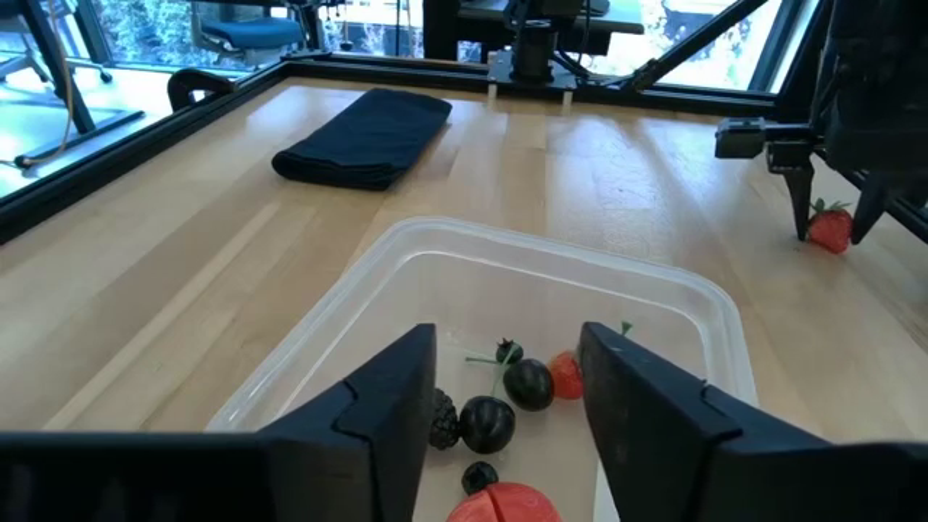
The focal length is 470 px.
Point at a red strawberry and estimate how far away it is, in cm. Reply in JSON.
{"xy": [833, 222], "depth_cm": 38.1}
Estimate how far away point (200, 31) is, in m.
2.417
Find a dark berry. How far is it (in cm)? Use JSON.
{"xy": [445, 429], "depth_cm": 22.2}
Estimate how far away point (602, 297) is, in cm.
25.0
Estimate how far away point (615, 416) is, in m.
0.083
